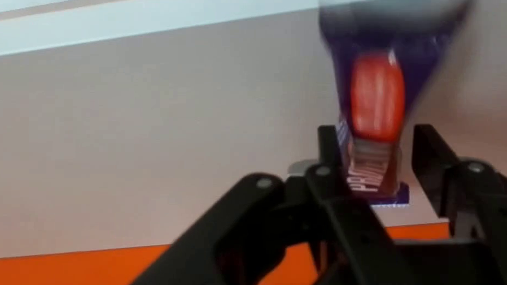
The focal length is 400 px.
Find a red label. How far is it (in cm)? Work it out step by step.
Pixel: (376, 81)
Edges: (377, 54), (377, 140)
Size in the image = 140 - 54 = 86 px
True size ~ 3.3 cm
Depth = focal length * true size / size in the image = 400 * 3.3 / 86 = 15.3 cm
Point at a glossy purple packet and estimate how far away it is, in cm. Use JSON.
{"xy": [388, 39], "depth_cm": 14.7}
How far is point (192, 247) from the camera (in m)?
0.090
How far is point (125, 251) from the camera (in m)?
0.307
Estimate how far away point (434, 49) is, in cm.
14.6
